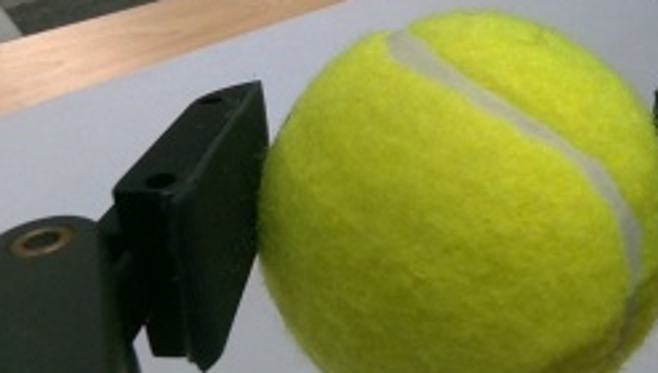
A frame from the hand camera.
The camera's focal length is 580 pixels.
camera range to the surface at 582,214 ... 7 centimeters
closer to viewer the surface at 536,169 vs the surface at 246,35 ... The surface at 536,169
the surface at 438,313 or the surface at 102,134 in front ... The surface at 438,313
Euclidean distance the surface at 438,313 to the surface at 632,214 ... 3 centimeters
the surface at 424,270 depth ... 8 centimeters
